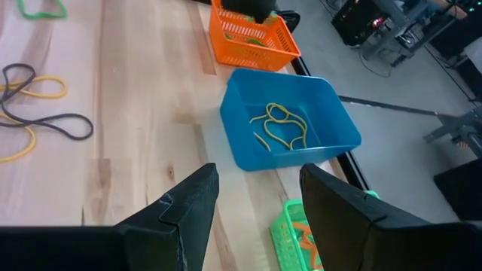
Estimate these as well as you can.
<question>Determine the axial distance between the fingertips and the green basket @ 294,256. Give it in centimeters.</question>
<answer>8.2cm</answer>
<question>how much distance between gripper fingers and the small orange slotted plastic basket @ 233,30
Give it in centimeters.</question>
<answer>41.9cm</answer>
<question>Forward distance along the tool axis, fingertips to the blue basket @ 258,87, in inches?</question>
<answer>10.6in</answer>
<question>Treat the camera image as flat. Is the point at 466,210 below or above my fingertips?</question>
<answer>below</answer>
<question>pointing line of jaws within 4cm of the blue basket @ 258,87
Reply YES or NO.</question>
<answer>YES</answer>
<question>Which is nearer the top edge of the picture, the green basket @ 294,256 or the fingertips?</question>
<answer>the fingertips</answer>
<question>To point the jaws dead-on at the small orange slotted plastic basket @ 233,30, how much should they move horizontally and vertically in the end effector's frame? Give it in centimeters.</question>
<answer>left 2.3cm; up 7.5cm</answer>
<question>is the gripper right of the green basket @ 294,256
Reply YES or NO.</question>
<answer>NO</answer>
